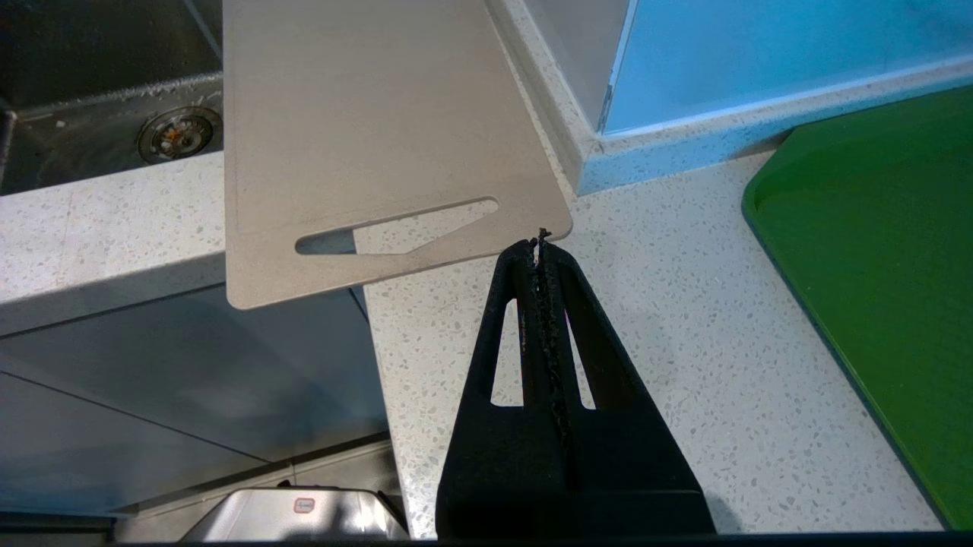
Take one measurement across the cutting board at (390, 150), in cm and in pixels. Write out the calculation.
True size ≈ 25.3 cm
Endpoints: (225, 154), (542, 148)
Size in the image = √((542 - 225)² + (154 - 148)²) = 317 px
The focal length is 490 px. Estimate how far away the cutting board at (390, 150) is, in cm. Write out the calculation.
Depth = focal length × true size / size in the image = 490 × 25.3 / 317 = 39.1 cm
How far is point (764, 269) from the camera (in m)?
0.352
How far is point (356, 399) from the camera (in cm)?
78.8
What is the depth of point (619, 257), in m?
0.354
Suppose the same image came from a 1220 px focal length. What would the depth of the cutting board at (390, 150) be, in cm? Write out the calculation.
Depth = focal length × true size / size in the image = 1220 × 25.3 / 317 = 97.4 cm
